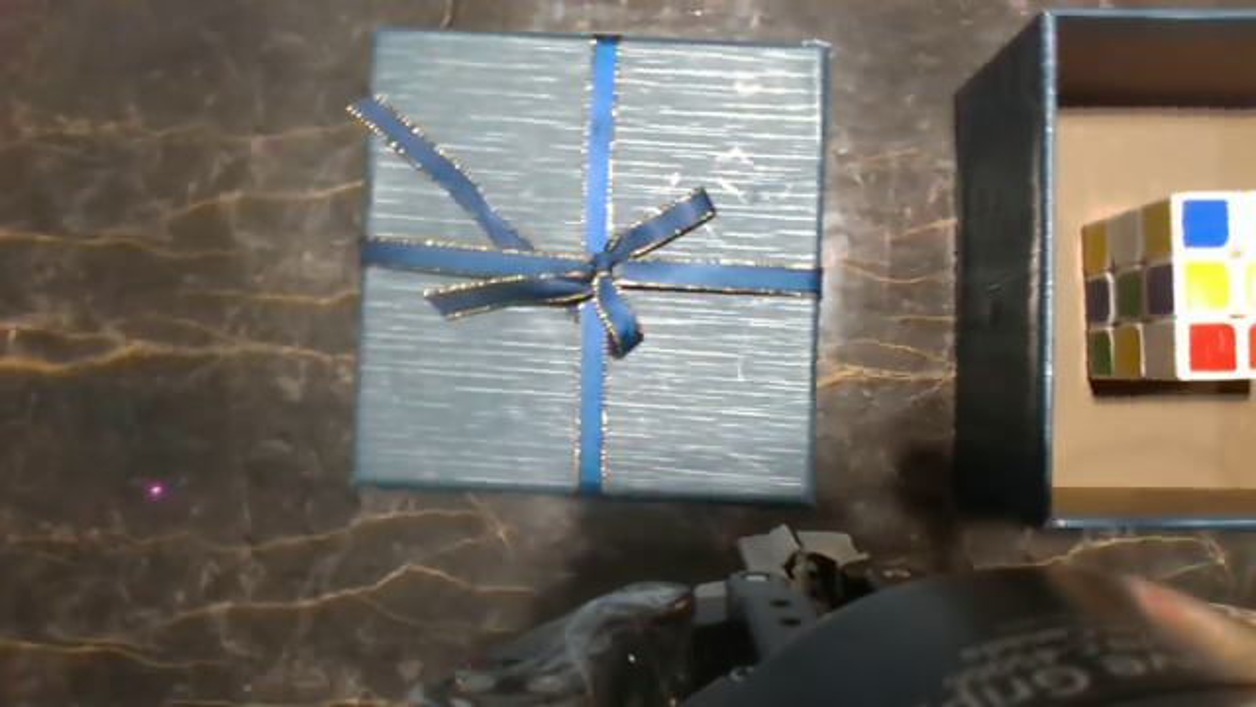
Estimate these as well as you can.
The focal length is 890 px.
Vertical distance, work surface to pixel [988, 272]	0.022m
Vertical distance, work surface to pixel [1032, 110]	0.054m
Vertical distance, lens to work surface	0.327m
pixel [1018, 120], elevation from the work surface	0.045m
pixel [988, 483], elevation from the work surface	0.021m
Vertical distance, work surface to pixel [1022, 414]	0.047m
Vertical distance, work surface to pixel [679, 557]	0.000m
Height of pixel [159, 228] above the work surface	0.000m
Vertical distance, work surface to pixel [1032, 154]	0.053m
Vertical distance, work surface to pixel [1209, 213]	0.054m
